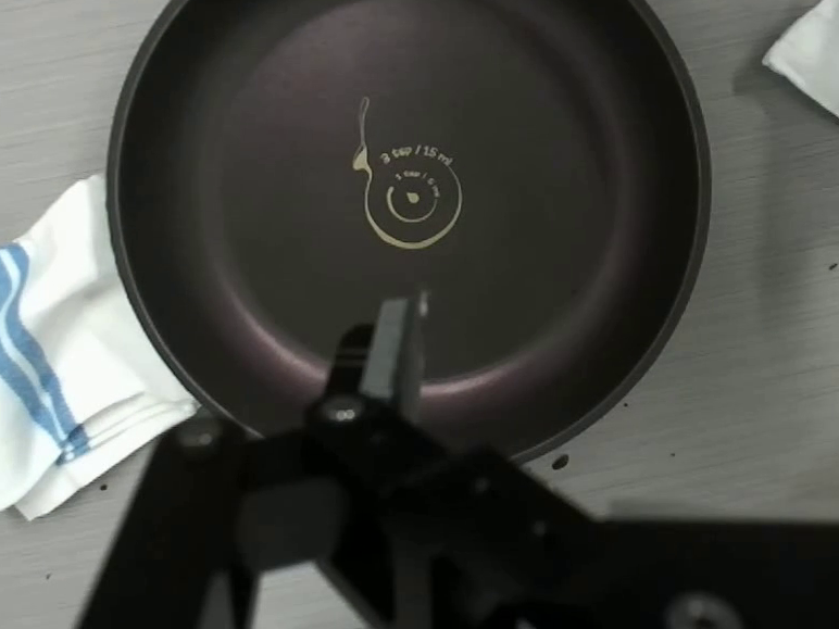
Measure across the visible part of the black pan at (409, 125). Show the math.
Real size ~ 31.7 cm
Opposite edges: (111, 141), (707, 191)
Apparent size = sqrt((707 - 111)**2 + (191 - 141)**2) = 598 px
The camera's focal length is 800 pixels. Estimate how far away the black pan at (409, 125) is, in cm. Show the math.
Distance = focal length * real size / apparent size = 800 * 31.7 / 598 = 42.4 cm
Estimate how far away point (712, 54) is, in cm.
46.9
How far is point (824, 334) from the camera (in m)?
0.504
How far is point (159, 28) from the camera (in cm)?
40.7
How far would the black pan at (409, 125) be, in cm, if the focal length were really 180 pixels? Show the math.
Distance = focal length * real size / apparent size = 180 * 31.7 / 598 = 9.5 cm
